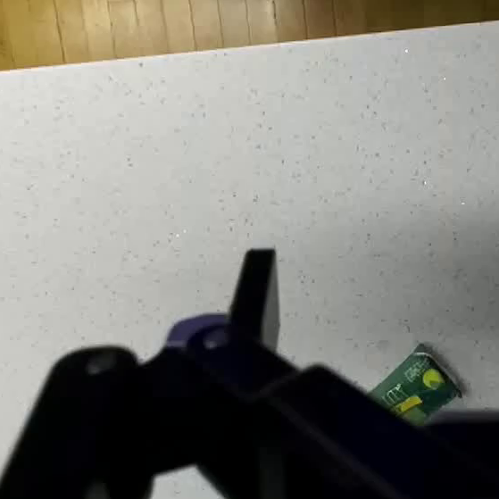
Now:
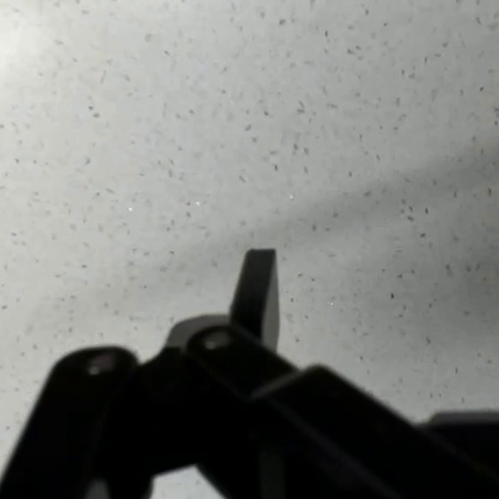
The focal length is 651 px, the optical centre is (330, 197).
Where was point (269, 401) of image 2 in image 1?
on the gripper
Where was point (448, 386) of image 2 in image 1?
hidden
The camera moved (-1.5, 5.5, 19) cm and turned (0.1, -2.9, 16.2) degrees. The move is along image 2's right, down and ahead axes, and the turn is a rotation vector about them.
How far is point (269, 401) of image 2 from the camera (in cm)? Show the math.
Same point in image 1: it moves with the camera, so can't triangulate
Estimated depth ≈ 9.1 cm
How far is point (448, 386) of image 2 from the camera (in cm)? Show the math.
Same point in image 1: hidden, so can't triangulate
Estimated depth ≈ 32.7 cm
